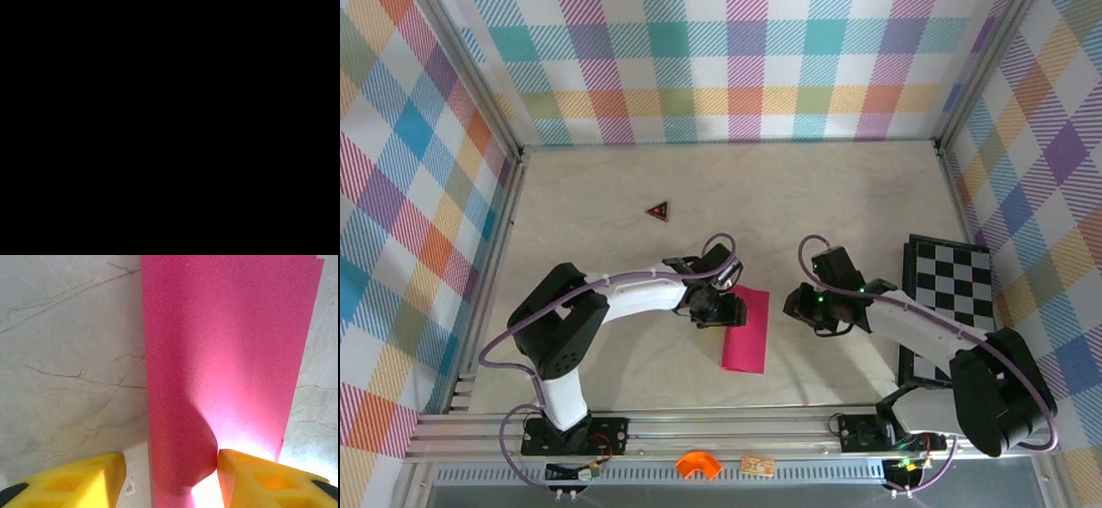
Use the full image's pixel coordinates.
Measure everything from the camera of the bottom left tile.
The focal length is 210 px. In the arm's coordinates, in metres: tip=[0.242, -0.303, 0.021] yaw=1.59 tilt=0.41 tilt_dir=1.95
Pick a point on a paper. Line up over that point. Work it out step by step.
Paper: pixel (221, 334)
Where the gripper would land: (167, 460)
Gap right in the picture ≈ 0.022 m
Gap up in the picture ≈ 0.055 m
Picture right, in the arm's axes = (cos(yaw), sin(yaw)) = (cos(1.59), sin(1.59)) = (-0.019, 1.000)
Picture up, in the arm's axes = (-sin(yaw), cos(yaw)) = (-1.000, -0.019)
Move = gap right × picture right + gap up × picture up = 0.022 × (-0.019, 1.000) + 0.055 × (-1.000, -0.019) = (-0.055, 0.021) m
Target = tip + move = (0.242, -0.303) + (-0.055, 0.021) = (0.187, -0.282) m
Length of the move = √((-0.055)² + 0.021²) = 0.059 m
Lined up already (within 0.02 m)? 0.059 ≥ 0.02, so no
